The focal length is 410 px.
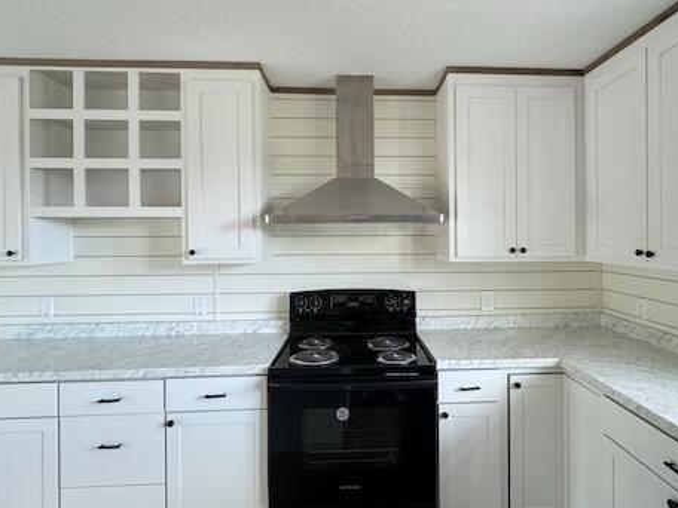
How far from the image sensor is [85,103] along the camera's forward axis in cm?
243

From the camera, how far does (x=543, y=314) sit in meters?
2.53

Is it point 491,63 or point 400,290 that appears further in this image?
point 400,290

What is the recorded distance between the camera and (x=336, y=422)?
192cm

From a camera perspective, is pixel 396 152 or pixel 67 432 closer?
pixel 67 432

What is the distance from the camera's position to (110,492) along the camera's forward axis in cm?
199

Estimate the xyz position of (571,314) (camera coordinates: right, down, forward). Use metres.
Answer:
(1.51, 0.39, 2.52)

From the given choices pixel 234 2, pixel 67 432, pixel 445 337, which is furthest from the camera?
pixel 445 337

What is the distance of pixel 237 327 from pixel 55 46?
5.66ft

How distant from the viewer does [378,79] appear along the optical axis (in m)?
2.36

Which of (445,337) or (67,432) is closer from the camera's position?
(67,432)

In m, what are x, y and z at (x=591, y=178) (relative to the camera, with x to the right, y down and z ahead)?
(1.40, -0.42, 2.12)

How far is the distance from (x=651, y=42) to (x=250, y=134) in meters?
1.96

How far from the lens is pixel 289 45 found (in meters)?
1.97

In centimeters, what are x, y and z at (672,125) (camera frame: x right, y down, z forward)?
(136, -52, 151)

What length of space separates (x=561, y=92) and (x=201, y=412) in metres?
2.52

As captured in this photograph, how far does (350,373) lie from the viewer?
6.29 ft

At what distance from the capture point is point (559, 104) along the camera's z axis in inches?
85.5

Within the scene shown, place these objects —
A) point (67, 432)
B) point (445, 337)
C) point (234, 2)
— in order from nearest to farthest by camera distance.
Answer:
point (234, 2), point (67, 432), point (445, 337)

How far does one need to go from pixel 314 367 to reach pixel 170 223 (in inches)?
52.0

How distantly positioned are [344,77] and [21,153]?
1.76m

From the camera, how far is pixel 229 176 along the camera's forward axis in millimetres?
2260

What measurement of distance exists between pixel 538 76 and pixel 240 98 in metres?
1.67
